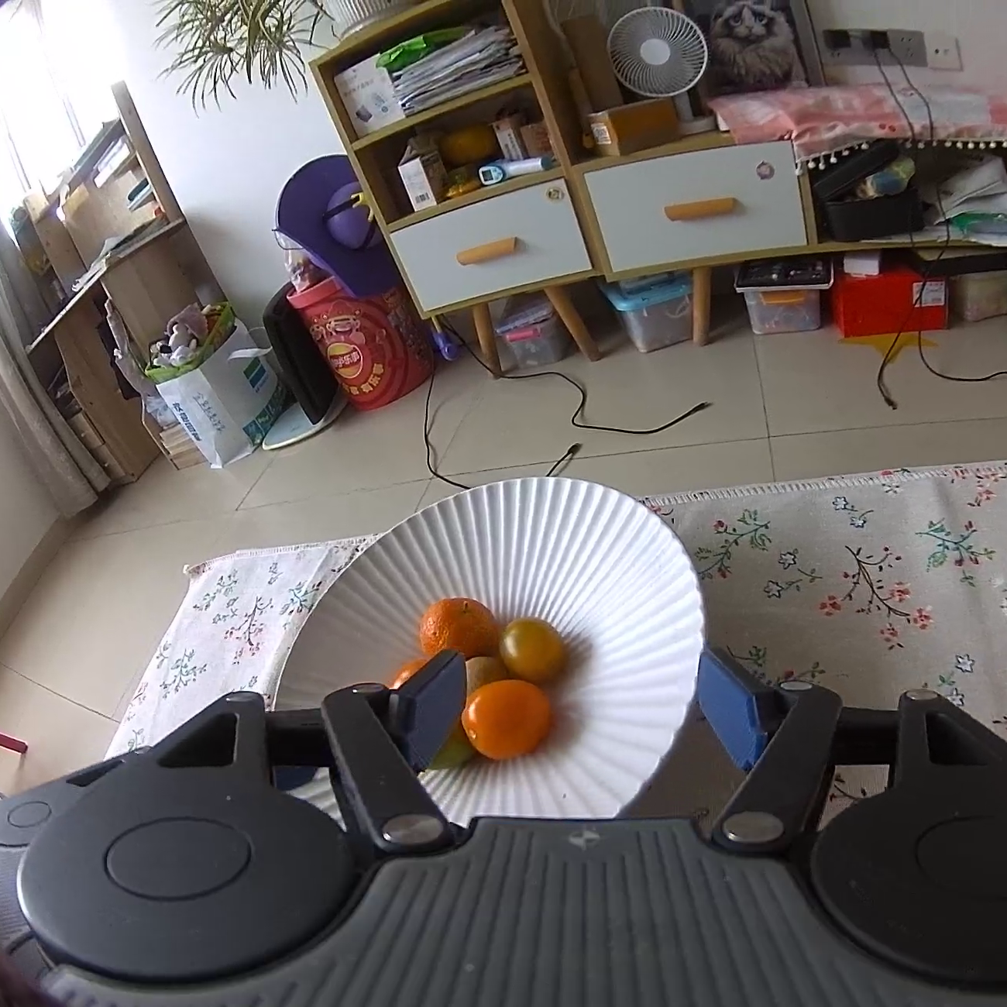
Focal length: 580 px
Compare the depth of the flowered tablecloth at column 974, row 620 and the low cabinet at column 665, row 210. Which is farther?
The low cabinet
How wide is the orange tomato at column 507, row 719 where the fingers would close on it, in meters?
About 0.036m
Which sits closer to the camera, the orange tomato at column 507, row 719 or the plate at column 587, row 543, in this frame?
The orange tomato
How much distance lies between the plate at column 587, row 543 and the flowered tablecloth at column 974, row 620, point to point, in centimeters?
About 18.9cm
